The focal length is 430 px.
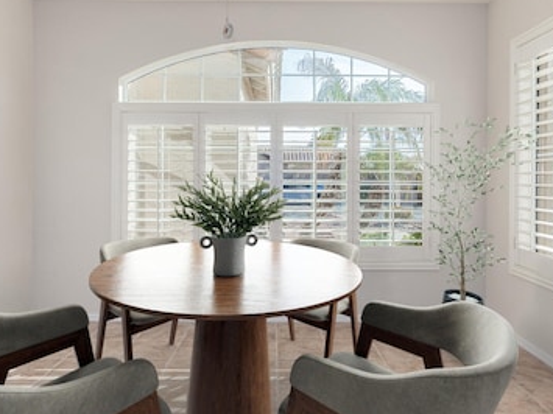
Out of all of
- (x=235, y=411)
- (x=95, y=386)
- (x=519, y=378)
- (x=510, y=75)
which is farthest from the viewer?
(x=510, y=75)

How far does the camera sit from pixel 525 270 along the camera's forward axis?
2.97m

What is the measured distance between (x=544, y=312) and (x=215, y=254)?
2.33 m

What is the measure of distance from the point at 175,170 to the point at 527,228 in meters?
2.66

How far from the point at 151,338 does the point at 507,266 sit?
267 cm

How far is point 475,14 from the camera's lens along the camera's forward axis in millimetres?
3428

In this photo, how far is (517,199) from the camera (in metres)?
3.06

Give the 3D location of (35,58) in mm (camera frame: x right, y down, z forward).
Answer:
(-1956, -1212, 3419)

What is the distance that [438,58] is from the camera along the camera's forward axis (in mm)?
3458

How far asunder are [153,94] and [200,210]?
227 cm

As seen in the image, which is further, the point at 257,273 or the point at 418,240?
the point at 418,240

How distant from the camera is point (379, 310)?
64.3 inches

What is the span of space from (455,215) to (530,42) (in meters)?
1.32

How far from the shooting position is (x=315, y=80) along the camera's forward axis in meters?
3.55

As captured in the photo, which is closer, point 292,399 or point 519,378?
point 292,399

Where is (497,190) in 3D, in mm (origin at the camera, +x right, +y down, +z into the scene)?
(1714, -134, 3315)

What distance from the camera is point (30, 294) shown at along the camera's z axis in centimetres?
351

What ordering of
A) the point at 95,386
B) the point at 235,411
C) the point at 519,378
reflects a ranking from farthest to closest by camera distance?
the point at 519,378
the point at 235,411
the point at 95,386

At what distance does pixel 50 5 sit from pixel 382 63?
2753 millimetres

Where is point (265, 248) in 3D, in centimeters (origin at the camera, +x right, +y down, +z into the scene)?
(-6, 22, 234)

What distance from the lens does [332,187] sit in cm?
349

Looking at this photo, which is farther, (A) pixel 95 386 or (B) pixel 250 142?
(B) pixel 250 142

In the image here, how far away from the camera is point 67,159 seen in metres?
3.49
